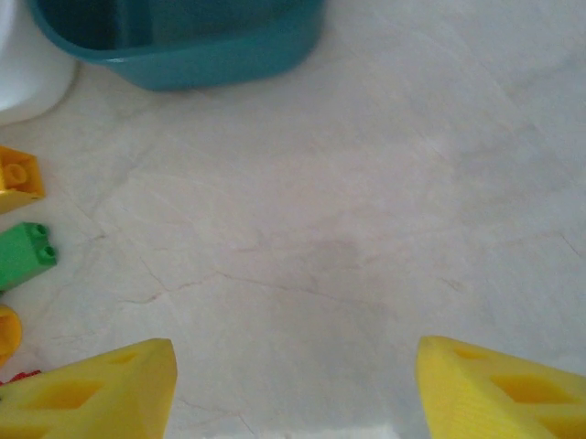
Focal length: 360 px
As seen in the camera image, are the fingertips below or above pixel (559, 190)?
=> below
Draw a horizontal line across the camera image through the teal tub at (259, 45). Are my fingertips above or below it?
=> below
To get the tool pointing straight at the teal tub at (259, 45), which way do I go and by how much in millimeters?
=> left 17, then up 72
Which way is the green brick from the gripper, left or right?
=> left
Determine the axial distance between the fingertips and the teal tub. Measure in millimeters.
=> 132
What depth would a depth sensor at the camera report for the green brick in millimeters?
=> 225
